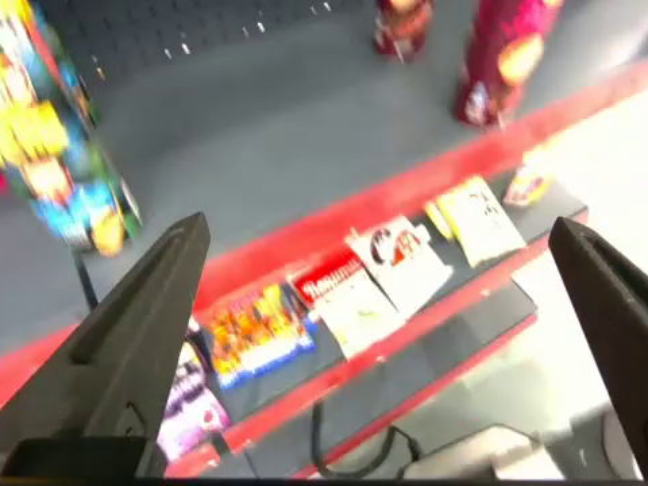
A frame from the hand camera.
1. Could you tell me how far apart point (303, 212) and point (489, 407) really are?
1.089 metres
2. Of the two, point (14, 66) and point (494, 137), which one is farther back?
point (494, 137)
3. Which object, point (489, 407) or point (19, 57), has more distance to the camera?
point (489, 407)
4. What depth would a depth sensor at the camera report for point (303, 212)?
0.389 metres
